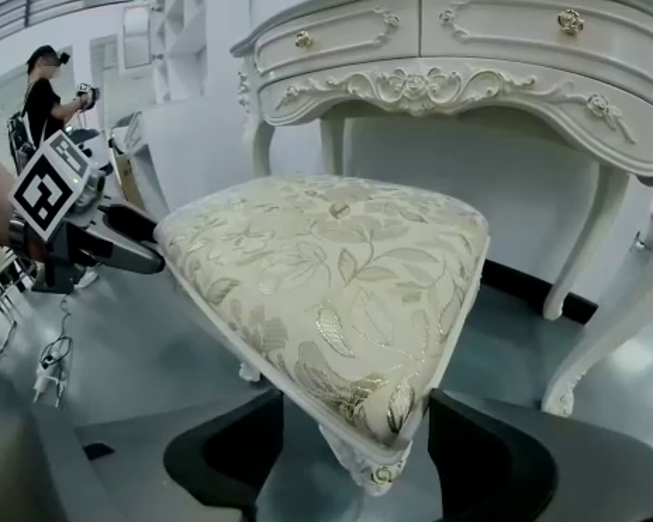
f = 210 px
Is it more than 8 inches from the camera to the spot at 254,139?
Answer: Yep.
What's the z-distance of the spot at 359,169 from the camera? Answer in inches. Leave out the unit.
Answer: 30.6
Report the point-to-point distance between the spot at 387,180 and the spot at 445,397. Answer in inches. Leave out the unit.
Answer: 30.2
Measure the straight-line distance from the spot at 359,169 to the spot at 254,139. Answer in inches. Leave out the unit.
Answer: 16.6
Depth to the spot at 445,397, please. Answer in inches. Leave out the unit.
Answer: 2.4
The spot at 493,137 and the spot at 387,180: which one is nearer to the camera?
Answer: spot at 493,137
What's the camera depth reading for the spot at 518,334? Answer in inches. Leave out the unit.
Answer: 18.0
